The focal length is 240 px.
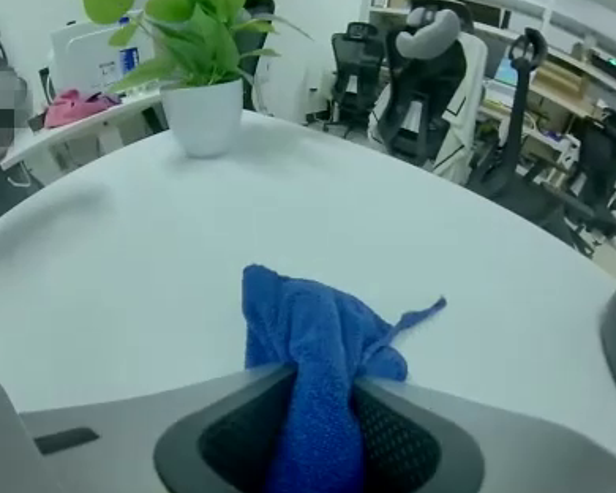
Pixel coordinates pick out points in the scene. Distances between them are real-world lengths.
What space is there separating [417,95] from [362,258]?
1.33m

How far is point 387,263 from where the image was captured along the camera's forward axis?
0.566 ft

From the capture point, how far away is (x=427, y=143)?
45.75 inches

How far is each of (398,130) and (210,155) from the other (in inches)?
49.96

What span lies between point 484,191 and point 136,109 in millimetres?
1344

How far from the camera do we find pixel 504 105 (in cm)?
141.5

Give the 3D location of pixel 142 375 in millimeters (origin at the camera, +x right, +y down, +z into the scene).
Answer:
(-92, 70, 109)

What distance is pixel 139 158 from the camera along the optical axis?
28.9 centimetres

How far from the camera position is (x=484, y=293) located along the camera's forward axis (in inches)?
6.07

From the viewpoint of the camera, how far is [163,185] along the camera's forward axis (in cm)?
23.8

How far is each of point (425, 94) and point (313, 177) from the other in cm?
123.5

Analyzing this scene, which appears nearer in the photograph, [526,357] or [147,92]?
[526,357]

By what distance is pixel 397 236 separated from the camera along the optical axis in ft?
0.64

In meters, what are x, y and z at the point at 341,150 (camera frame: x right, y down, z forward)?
(0.045, -0.131, 0.312)

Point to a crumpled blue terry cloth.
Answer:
[316, 335]

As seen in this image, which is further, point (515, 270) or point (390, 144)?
point (390, 144)

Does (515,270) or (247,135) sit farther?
(247,135)

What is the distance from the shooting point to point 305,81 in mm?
2246
